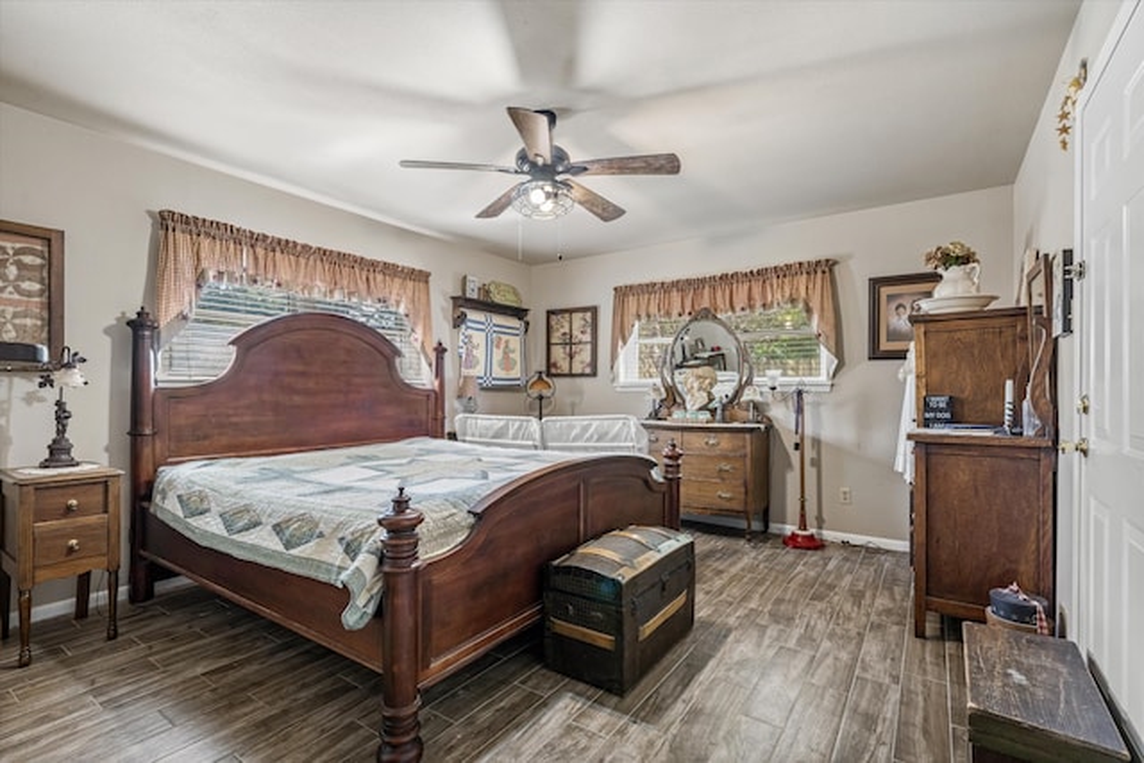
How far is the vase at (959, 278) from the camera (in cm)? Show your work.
Opposite edges: (933, 292), (979, 287)
Actual size ≈ 24.2 cm
Apparent size = √((979 - 933)² + (292 - 287)²) = 46 px
Focal length ≈ 540 px
Depth = focal length × actual size / apparent size = 540 × 24.2 / 46 = 284.1 cm
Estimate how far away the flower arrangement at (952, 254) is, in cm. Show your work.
Opposite edges: (924, 263), (976, 251)
Actual size ≈ 27.8 cm
Apparent size = √((976 - 924)² + (263 - 251)²) = 53 px
Depth = focal length × actual size / apparent size = 540 × 27.8 / 53 = 283.2 cm
